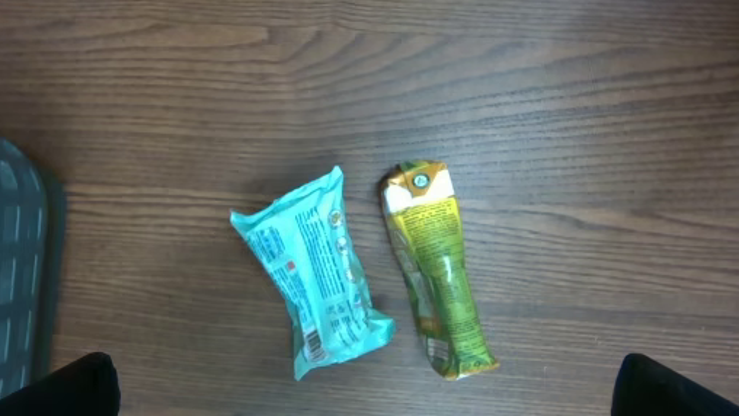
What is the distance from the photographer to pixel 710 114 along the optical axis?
1.143ft

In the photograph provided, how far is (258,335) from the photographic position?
34.3 centimetres

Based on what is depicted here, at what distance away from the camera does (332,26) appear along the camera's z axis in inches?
13.65

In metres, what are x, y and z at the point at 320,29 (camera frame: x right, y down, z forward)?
(-0.036, -0.130, 0.347)

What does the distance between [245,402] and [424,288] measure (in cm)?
16.0

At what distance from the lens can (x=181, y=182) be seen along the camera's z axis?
34.4 cm

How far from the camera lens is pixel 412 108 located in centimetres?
34.6

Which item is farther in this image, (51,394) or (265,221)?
(265,221)

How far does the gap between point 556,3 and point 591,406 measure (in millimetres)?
295

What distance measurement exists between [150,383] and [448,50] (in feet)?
1.08

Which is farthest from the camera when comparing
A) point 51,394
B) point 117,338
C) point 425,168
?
point 117,338

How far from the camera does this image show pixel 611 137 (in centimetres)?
34.7

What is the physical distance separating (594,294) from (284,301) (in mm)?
226

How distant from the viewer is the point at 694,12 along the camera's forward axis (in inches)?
13.76

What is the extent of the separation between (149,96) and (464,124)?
233 millimetres

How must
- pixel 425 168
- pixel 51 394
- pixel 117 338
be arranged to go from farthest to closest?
pixel 117 338, pixel 425 168, pixel 51 394

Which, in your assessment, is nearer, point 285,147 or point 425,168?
point 425,168

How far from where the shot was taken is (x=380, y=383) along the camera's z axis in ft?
1.13

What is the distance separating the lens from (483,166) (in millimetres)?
346

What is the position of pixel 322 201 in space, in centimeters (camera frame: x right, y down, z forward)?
(-3.2, -0.4, 31.7)

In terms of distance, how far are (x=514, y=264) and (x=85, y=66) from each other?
34.8 cm

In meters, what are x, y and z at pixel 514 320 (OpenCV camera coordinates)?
(0.105, 0.082, 0.345)
